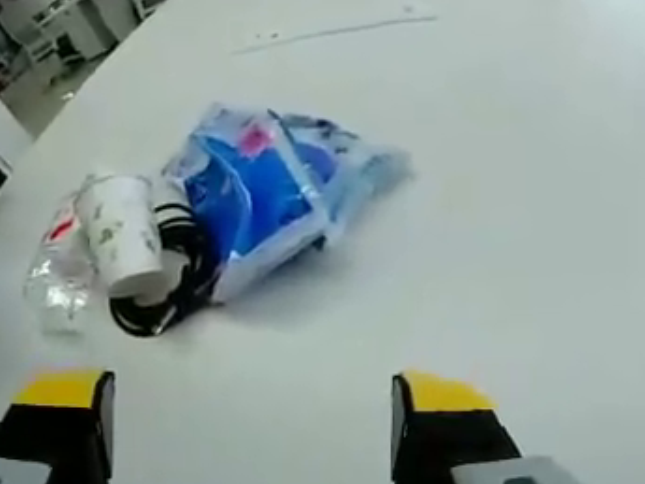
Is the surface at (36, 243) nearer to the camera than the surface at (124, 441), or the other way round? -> surface at (124, 441)
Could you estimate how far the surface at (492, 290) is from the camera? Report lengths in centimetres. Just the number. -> 22.7
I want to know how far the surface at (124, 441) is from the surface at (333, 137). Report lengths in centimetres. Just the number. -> 29.4
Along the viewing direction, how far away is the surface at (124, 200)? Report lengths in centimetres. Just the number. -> 26.7
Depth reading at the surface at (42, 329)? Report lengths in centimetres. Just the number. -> 30.6
